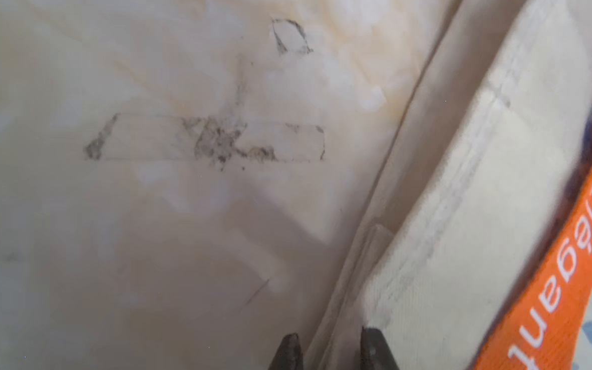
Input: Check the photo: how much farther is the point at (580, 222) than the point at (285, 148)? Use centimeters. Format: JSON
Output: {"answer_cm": 2.5}
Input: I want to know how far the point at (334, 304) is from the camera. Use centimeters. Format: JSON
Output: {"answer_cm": 11.2}
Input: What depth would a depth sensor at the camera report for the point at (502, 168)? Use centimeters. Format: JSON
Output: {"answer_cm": 12.1}
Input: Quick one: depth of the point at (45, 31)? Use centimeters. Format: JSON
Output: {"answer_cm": 8.8}
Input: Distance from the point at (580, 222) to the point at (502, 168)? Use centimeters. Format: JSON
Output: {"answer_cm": 5.0}
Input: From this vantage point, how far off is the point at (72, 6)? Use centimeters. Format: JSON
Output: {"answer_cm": 9.0}
